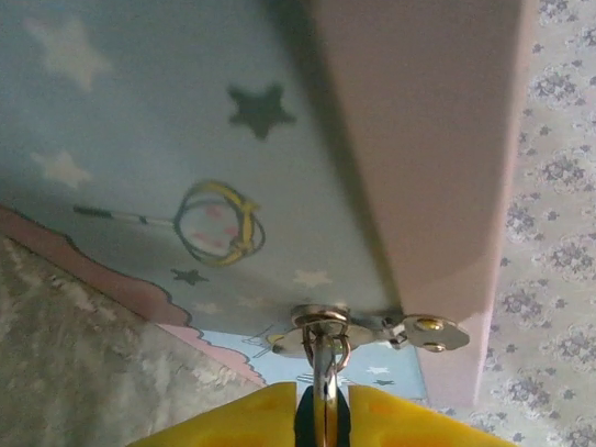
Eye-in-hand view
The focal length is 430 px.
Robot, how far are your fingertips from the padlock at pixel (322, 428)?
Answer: approx. 17 millimetres
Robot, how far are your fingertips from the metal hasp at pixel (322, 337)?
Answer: approx. 20 millimetres
